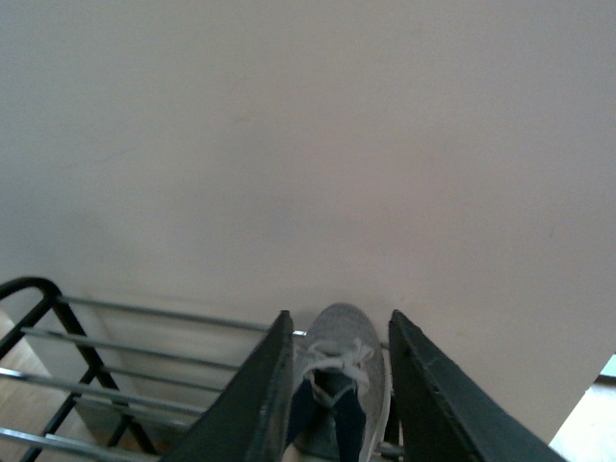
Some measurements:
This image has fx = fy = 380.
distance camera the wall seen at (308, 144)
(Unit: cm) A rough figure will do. 38
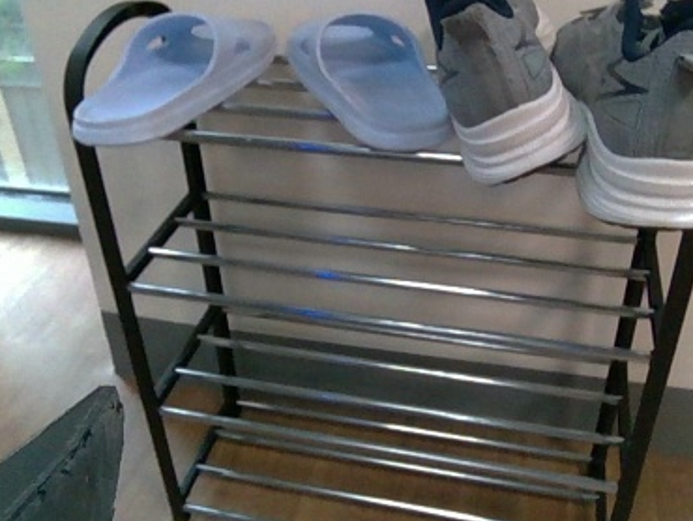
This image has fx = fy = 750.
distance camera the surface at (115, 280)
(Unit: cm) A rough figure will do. 73
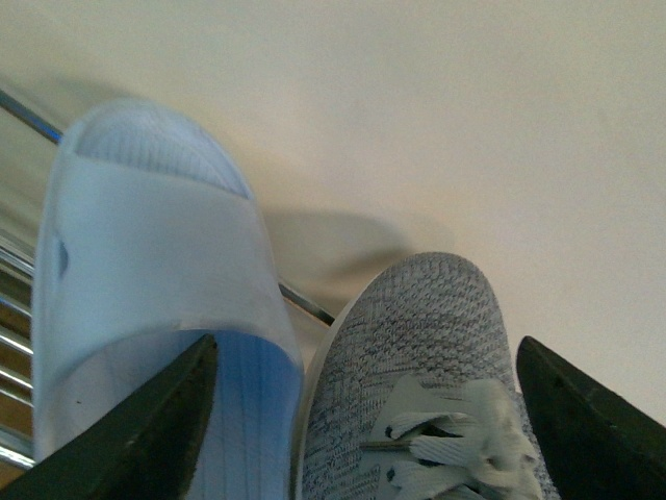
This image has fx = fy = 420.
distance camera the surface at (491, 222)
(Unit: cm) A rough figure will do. 22
